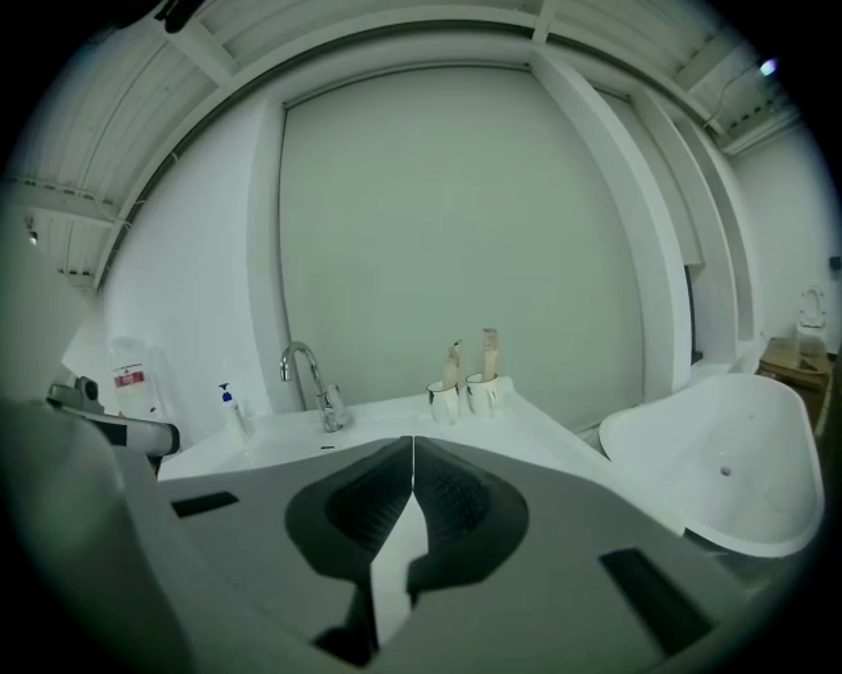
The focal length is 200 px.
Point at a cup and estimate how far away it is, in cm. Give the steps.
Pixel: (483, 394)
Opposite edges: (467, 394), (501, 394)
Span in pixels = 501 - 467 = 34 px
True span: about 8.1 cm
Distance from the camera = focal length * true span / span in pixels = 200 * 8.1 / 34 = 47.6 cm
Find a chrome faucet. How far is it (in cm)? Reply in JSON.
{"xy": [332, 408], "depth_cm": 47.5}
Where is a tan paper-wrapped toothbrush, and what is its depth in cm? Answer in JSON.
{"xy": [490, 336], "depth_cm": 47.4}
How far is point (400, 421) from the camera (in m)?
0.503
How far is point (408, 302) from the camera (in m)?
0.673
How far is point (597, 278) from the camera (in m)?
0.625
